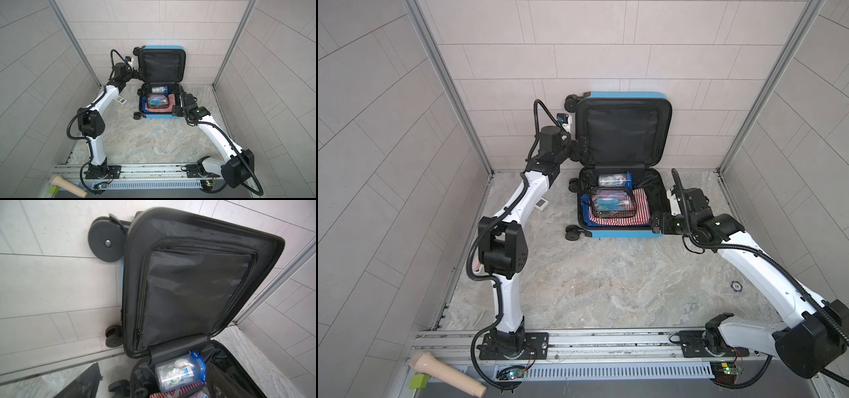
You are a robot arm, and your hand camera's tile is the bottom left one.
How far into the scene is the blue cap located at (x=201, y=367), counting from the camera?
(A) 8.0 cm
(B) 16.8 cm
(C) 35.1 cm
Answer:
C
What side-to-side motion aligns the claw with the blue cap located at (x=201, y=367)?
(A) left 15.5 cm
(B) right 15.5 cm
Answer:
B
